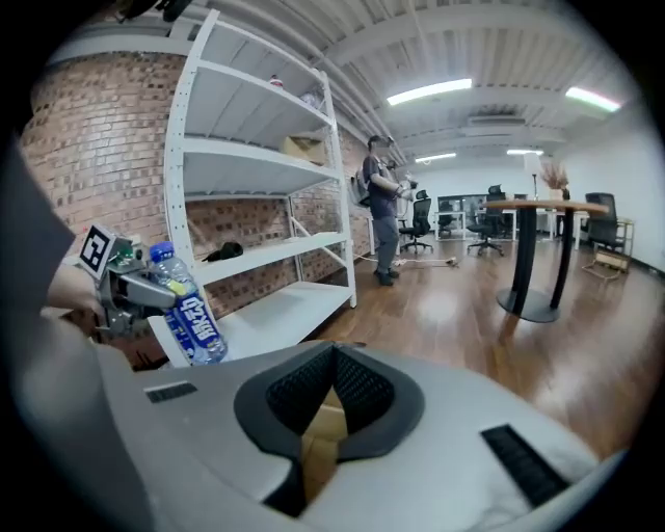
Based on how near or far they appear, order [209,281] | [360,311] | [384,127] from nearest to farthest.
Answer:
[209,281] → [360,311] → [384,127]

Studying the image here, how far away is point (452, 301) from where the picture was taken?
104.0cm

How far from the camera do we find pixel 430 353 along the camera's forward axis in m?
0.65

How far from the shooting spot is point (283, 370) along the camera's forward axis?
0.197ft

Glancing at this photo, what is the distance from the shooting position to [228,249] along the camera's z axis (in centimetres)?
49.8

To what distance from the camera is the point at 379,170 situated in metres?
1.40

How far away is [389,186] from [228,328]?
169.0 cm

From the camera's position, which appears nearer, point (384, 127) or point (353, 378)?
point (353, 378)

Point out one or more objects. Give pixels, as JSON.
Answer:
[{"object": "bottle", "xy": [186, 307]}]

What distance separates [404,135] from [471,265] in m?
3.82

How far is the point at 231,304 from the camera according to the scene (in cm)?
101.0

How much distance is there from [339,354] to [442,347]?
2.989 ft

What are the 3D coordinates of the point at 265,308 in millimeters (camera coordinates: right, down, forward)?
(-474, 334, 1037)

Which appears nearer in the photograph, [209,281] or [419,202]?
[209,281]

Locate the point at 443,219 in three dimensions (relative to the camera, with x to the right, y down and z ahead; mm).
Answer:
(3361, -1254, 4102)

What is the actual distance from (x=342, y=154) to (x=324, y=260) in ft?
5.58

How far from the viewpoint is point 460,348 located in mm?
617

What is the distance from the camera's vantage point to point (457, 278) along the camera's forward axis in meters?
1.38
